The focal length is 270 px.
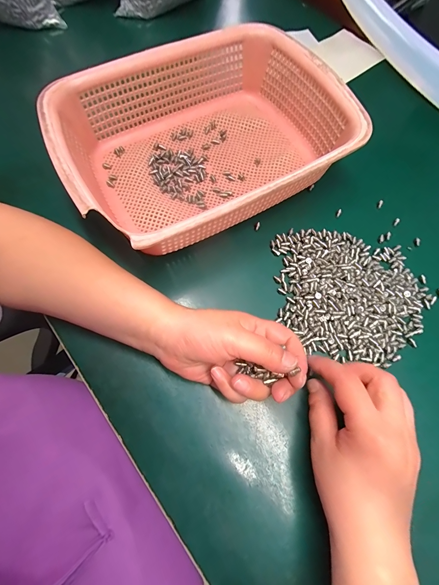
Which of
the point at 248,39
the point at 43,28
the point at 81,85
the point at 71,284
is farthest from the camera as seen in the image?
the point at 43,28

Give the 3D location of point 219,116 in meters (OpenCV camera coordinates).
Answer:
(0.001, -0.236, 0.368)

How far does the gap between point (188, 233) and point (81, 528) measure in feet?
0.783

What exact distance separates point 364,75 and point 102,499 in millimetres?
608

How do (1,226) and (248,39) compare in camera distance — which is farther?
(248,39)

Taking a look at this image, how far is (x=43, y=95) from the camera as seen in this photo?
26.9 centimetres

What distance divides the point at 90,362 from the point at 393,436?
0.250 meters

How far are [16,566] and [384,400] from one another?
254 mm

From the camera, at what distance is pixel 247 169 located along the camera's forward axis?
343 millimetres

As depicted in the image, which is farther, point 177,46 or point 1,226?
point 177,46

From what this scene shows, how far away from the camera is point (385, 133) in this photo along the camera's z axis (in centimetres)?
38.5

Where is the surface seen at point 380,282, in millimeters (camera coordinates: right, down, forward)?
(171, -10, 291)

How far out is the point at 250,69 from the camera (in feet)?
1.158

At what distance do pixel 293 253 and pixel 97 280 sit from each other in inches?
7.91

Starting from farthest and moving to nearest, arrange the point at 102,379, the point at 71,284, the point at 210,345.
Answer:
1. the point at 102,379
2. the point at 71,284
3. the point at 210,345

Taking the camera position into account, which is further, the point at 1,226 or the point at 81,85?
the point at 81,85

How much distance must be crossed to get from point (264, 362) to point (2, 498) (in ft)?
0.605

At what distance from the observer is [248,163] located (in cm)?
34.7

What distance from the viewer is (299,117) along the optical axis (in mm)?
345

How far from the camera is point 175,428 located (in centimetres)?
24.3

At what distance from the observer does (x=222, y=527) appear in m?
0.222

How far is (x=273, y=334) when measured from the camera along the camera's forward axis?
231 millimetres

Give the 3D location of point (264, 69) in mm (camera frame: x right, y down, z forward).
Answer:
(57, -282, 347)
